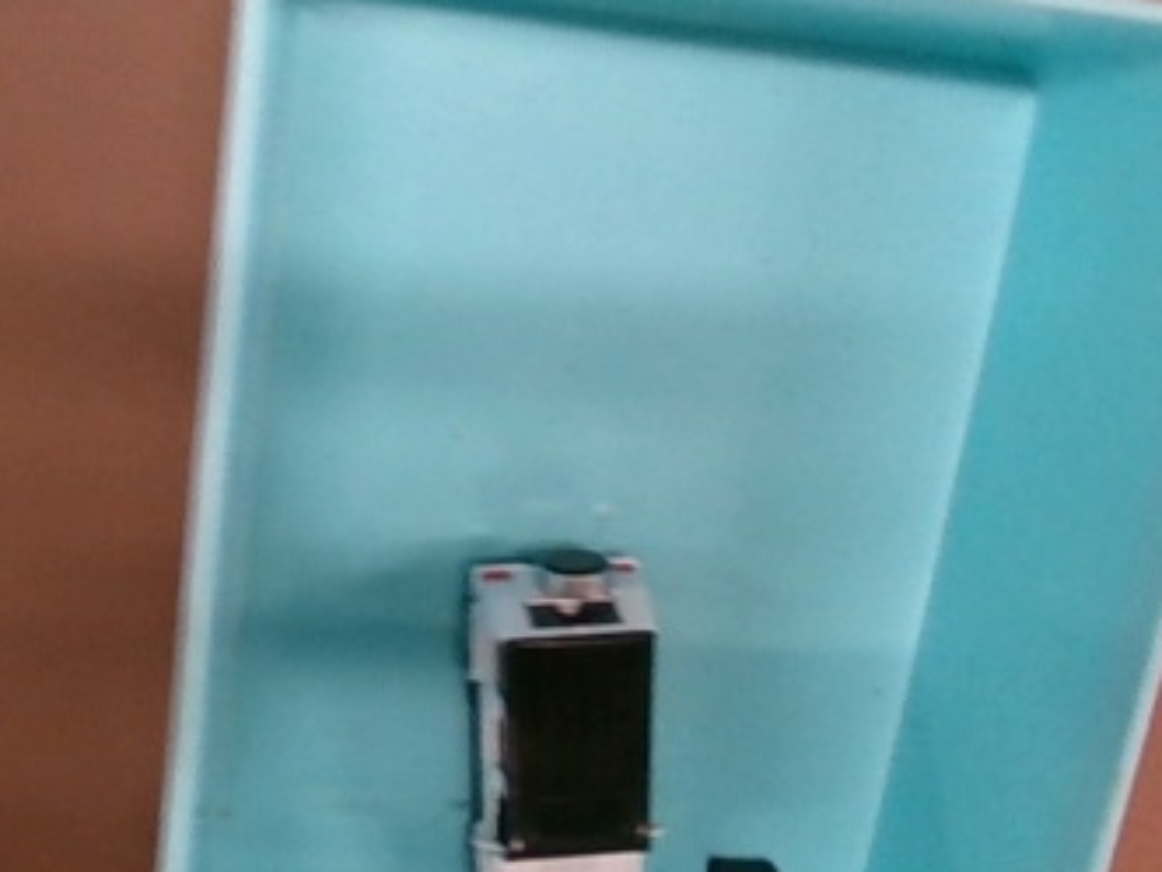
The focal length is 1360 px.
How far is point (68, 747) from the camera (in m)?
0.425
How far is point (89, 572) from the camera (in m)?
0.412
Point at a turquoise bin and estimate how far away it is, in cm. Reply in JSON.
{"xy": [236, 428], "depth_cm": 33.4}
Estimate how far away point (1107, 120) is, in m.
0.369
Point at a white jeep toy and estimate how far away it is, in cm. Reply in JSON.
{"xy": [561, 751], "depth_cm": 38.0}
